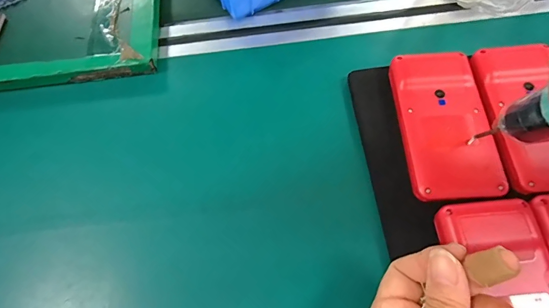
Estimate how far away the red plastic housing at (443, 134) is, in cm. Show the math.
Edges: (431, 53), (462, 199)
Physical size ~ 11.6 cm
Size in the image = sqrt((462 - 431)**2 + (199 - 53)**2) = 149 px
Focal length ~ 360 px
Depth = focal length * physical size / size in the image = 360 * 11.6 / 149 = 28.0 cm
